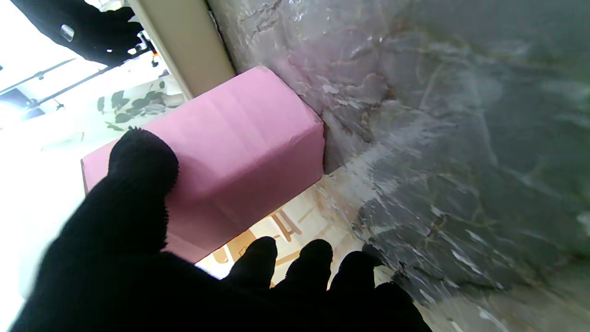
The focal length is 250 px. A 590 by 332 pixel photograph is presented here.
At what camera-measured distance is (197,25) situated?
0.167 metres

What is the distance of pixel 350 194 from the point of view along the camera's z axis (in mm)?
138

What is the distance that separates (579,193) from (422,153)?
3.3 cm

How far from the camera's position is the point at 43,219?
0.646 m

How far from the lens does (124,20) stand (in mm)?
357

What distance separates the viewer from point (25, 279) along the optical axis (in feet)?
1.607

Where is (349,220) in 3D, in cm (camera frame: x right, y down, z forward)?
(3.9, 3.3, 16.3)

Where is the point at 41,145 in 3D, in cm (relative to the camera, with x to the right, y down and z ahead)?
(-90.1, -8.7, 90.6)

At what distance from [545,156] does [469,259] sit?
0.047 meters

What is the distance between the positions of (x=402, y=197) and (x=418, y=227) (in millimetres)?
13

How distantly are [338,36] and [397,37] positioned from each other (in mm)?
23

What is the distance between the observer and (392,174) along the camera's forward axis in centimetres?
9.2

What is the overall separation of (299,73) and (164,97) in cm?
114.9

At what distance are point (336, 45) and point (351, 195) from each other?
80 millimetres

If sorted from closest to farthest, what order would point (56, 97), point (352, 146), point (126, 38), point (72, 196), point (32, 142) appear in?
point (352, 146) → point (126, 38) → point (72, 196) → point (32, 142) → point (56, 97)

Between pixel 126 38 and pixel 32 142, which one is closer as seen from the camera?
pixel 126 38

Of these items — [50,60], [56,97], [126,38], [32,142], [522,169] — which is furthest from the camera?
[50,60]

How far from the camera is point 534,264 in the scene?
2.37 inches

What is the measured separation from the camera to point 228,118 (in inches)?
4.67

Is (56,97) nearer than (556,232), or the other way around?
(556,232)

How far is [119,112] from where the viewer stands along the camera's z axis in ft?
3.408

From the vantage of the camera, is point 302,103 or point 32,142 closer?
point 302,103

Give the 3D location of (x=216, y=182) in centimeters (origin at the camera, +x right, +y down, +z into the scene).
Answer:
(-2.9, 0.5, 10.3)
